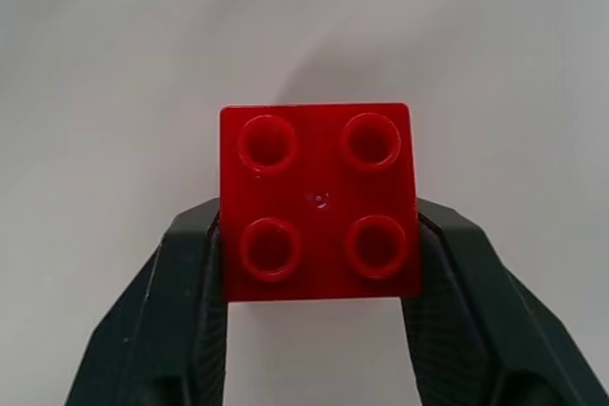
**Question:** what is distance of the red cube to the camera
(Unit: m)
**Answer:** 0.080

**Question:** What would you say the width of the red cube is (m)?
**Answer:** 0.031

